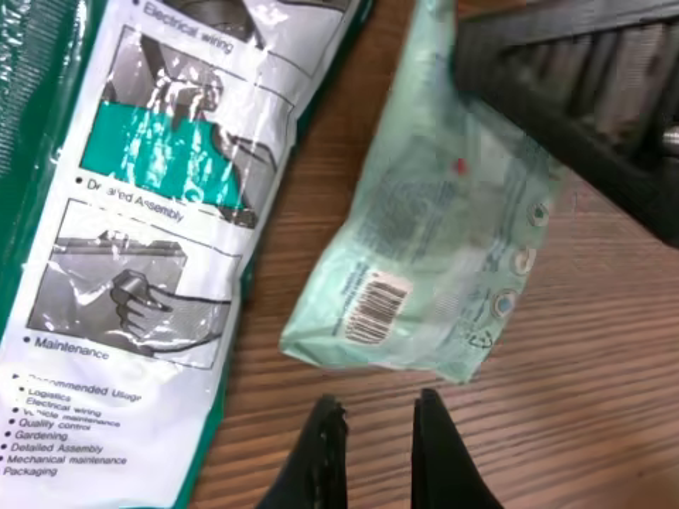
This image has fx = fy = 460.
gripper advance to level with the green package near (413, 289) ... 0.068 metres
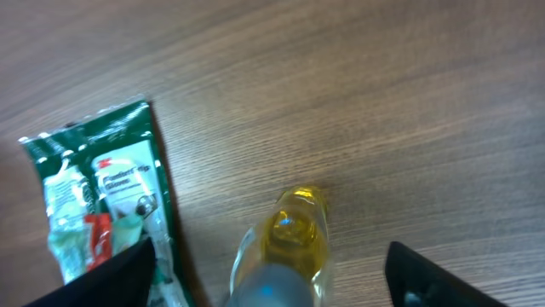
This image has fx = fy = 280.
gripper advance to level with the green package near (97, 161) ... 0.164 metres
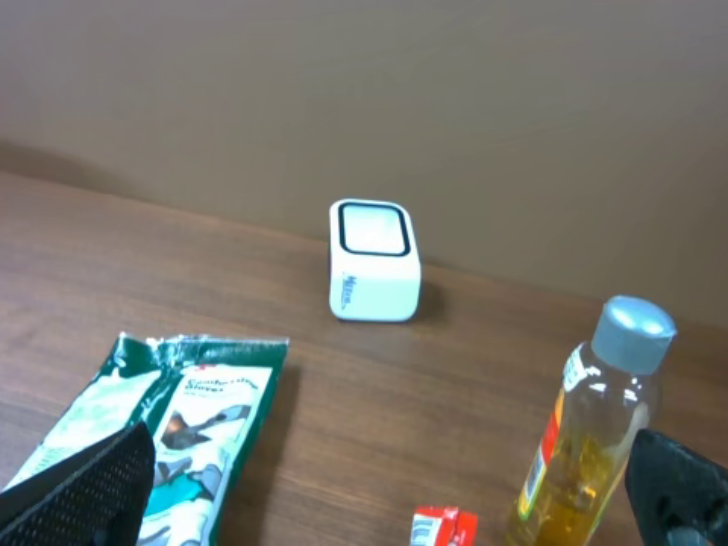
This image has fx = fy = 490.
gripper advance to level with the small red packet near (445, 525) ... 0.102 metres
